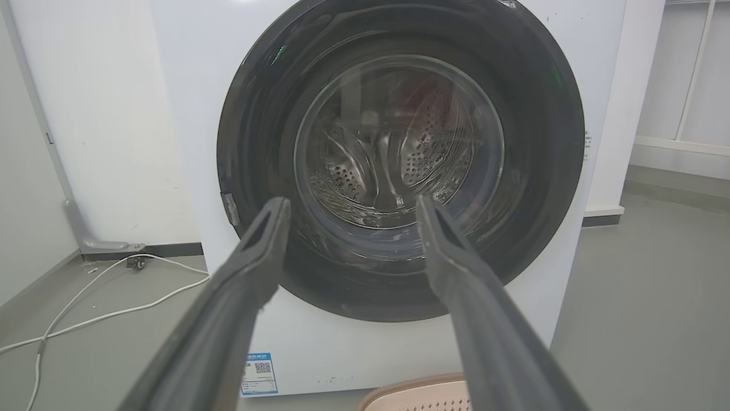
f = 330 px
Prompt: Judging from the image, how far is the spot at (313, 83) from the spot at (51, 326) (mm)? A rough figure will do.
Response: Around 1043 mm.

Prompt: distance camera the spot at (424, 53)
I need it in mm. A rough figure will do.
Response: Somewhere near 398 mm.

Prompt: Report the depth value at the spot at (313, 83). I need it in mm. A rough figure will do.
Response: Its depth is about 402 mm.

Prompt: Give me the range from the camera to the spot at (51, 326). I need it in mm. A rough figure will do.
Response: 861 mm.

Prompt: Does the spot at (6, 119) appear deeper in the image than the spot at (704, 381)? True or false?
Response: True.

Prompt: How far is the spot at (79, 45) from where the picture was taken (mm)? A rough figure will do.
Response: The depth is 857 mm.

Prompt: Determine the distance from the spot at (677, 141) to the spot at (6, 119). I need it in mm. A rough figure will do.
Response: My estimate is 2494 mm.

